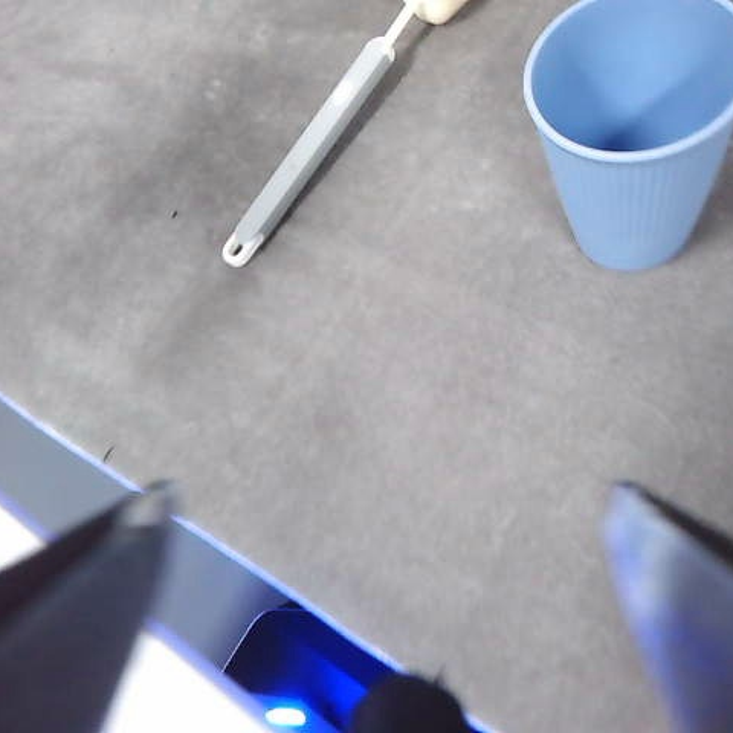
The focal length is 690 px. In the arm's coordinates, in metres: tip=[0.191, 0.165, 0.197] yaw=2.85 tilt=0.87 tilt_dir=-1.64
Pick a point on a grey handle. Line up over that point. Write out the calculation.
Grey handle: at (373, 61)
Where the gripper would land: (502, 616)
Error right in the picture ≈ -0.053 m
Error up in the picture ≈ 0.312 m
Picture right, in the arm's axes = (cos(yaw), sin(yaw)) = (cos(2.85), sin(2.85)) = (-0.958, 0.287)
Picture up, in the arm's axes = (-sin(yaw), cos(yaw)) = (-0.287, -0.958)
Move = error right × picture right + error up × picture up = -0.053 × (-0.958, 0.287) + 0.312 × (-0.287, -0.958) = (-0.039, -0.314) m
New position = tip + move = (0.191, 0.165) + (-0.039, -0.314) = (0.152, -0.149) m
Length of the move = √((-0.039)² + (-0.314)²) = 0.316 m
Lined up before moving (within 0.02 m)? 0.316 ≥ 0.02, so no
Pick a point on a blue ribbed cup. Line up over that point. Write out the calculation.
Blue ribbed cup: at (637, 84)
Where the gripper would land: (502, 616)
Error right in the picture ≈ 0.081 m
Error up in the picture ≈ 0.210 m
Picture right, in the arm's axes = (cos(yaw), sin(yaw)) = (cos(2.85), sin(2.85)) = (-0.958, 0.287)
Picture up, in the arm's axes = (-sin(yaw), cos(yaw)) = (-0.287, -0.958)
Move = error right × picture right + error up × picture up = 0.081 × (-0.958, 0.287) + 0.210 × (-0.287, -0.958) = (-0.138, -0.178) m
New position = tip + move = (0.191, 0.165) + (-0.138, -0.178) = (0.053, -0.013) m
Length of the move = √((-0.138)² + (-0.178)²) = 0.225 m
Lined up before moving (within 0.02 m)? 0.225 ≥ 0.02, so no
